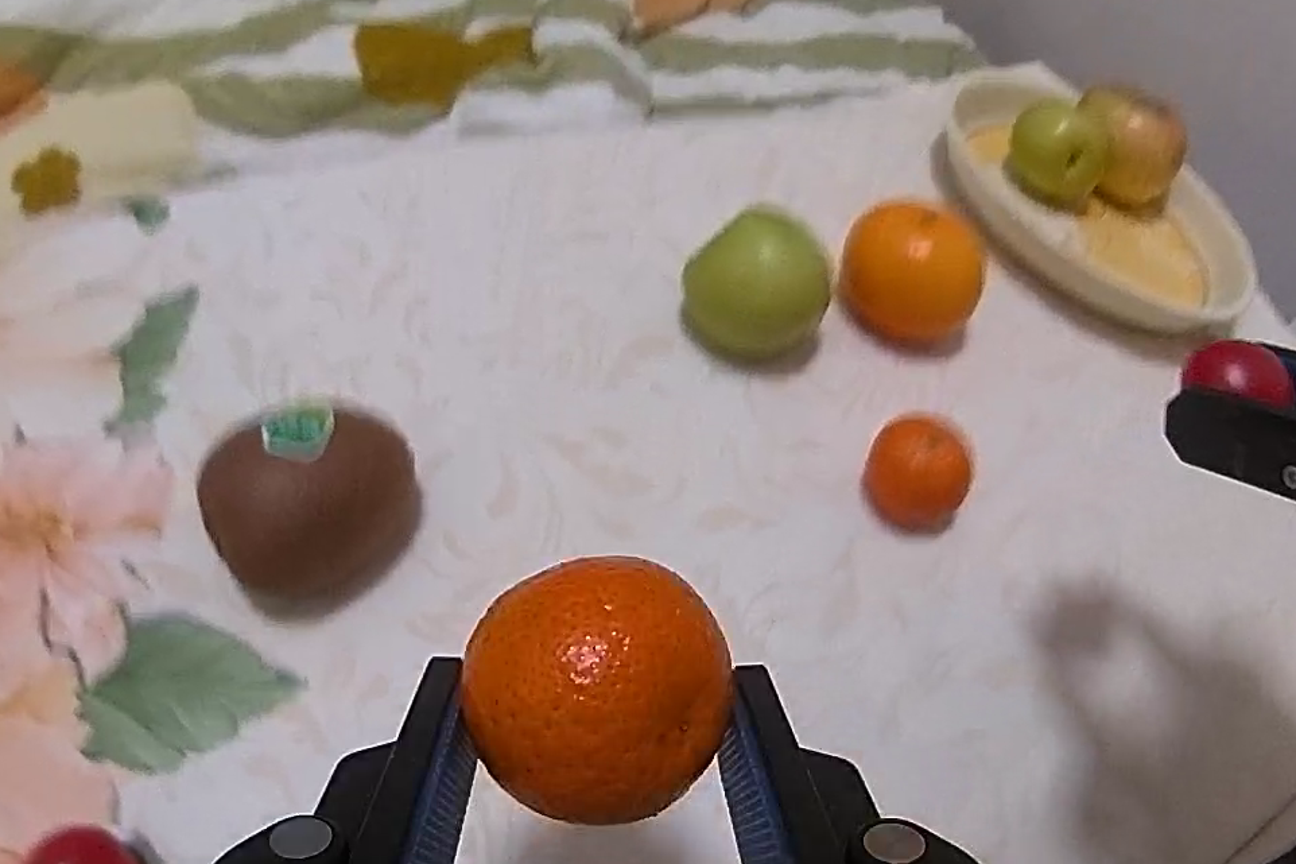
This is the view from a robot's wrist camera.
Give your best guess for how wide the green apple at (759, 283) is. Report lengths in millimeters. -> about 54 millimeters
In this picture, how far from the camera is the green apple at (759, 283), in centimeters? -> about 27.0 centimeters
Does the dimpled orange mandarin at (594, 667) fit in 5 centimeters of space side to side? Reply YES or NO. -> YES
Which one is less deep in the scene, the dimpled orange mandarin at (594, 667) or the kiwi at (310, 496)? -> the dimpled orange mandarin
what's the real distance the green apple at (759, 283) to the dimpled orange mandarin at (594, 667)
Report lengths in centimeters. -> about 20.1 centimeters
